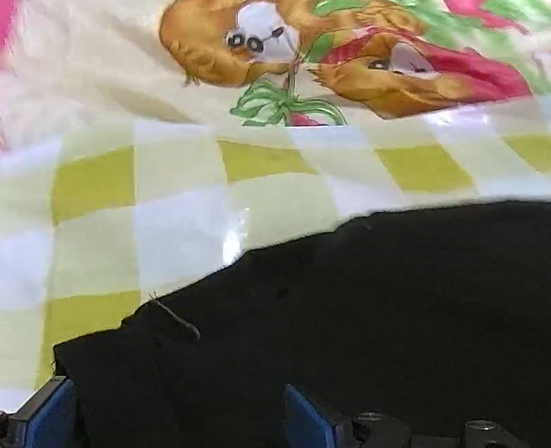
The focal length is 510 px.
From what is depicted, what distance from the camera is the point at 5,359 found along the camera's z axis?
23.3cm

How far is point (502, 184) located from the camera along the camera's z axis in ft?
1.100

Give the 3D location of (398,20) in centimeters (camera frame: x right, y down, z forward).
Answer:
(13.3, -20.7, 49.2)

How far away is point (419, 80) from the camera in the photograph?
425 millimetres

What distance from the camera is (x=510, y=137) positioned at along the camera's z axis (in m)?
0.372

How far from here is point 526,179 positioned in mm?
337

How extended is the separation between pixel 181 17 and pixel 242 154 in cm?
27.5

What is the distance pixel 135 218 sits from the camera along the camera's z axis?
29.6 centimetres

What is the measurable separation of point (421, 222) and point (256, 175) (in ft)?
0.353

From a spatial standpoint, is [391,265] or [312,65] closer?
[391,265]

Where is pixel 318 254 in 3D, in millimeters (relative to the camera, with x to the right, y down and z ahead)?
(20, 14, 235)

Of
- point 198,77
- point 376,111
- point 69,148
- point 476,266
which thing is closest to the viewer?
point 476,266

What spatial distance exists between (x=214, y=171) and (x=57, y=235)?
10.5cm

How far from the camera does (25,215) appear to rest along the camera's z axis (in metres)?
0.310

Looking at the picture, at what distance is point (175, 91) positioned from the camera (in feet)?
1.583

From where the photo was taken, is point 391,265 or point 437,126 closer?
point 391,265

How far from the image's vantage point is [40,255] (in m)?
0.287

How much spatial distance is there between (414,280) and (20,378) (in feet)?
0.631

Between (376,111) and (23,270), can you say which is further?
(376,111)

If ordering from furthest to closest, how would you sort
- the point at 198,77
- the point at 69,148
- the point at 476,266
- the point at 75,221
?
the point at 198,77 → the point at 69,148 → the point at 75,221 → the point at 476,266

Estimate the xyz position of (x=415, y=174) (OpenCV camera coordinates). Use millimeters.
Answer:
(98, -35, 348)

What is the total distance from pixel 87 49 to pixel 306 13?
0.251 meters

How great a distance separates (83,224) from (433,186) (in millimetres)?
228
